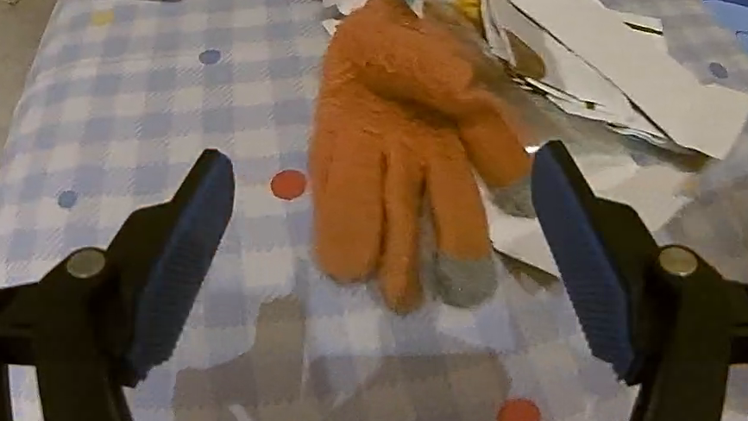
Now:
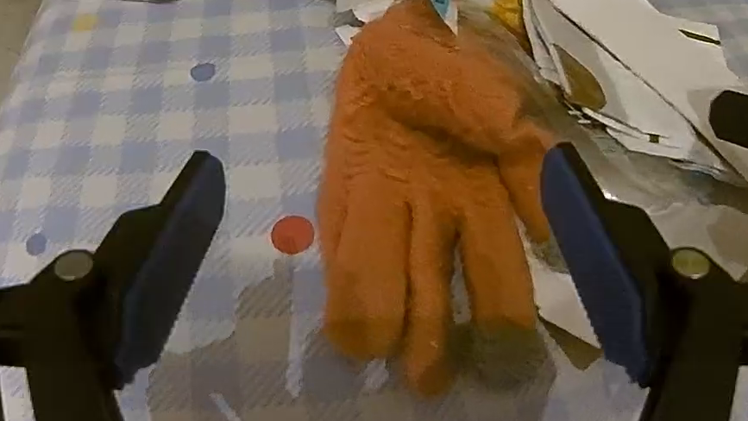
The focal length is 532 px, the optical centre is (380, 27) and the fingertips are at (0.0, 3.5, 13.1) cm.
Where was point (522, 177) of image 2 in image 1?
[478, 136]
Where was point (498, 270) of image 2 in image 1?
[459, 211]
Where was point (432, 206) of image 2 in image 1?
[403, 159]
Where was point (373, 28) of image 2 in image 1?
[353, 17]
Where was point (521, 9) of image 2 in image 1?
[480, 3]
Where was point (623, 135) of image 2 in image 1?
[562, 101]
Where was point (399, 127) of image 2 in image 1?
[375, 97]
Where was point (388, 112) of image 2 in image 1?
[367, 85]
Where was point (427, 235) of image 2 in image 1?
[399, 182]
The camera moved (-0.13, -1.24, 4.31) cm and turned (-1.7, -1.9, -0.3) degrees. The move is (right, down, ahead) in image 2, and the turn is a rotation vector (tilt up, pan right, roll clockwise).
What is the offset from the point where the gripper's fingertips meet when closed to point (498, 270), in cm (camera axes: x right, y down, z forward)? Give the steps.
Match in image 1: (459, 211)
Lens distortion: too large to triangulate
Depth ≈ 15.0 cm
Right of the camera ≈ 3.6 cm
Down from the camera ≈ 7.5 cm
Offset = (right, down, depth) - fingertips = (3.6, 7.5, 15.0) - (0.0, 3.5, 13.1) = (3.6, 4.0, 1.9) cm
Would closing now pinch that exact spot? no
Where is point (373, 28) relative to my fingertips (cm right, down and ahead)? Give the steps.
Match in image 1: (353, 17)
Lens distortion: small
Corrected for the turn = (353, 17) rotated by (1.7, 1.9, 0.3) degrees = (371, 1)
Parallax in y = 1 - 28 = -27 px
Pixels from centre = 1 - 27 = -26 px
Depth = (focal length × move down - pixels from centre × move ahead) / parallax = (532 × (-1.24) - (-26) × 4.31) / (-27) = (-659.68 - (-112.06)) / (-27) = -547.62 / (-27) = 20.3 cm
Right of the camera = (x - centre x) × depth / focal length = (373 - 380) × 20.3 / 532 = -0.3 cm
Down from the camera = (y - centre y) × depth / focal length = (28 - 27) × 20.3 / 532 = 0.0 cm
Offset = (right, down, depth) - fingertips = (-0.3, 0.0, 20.3) - (0.0, 3.5, 13.1) = (-0.3, -3.5, 7.2) cm
Would closing now pinch that exact spot? no
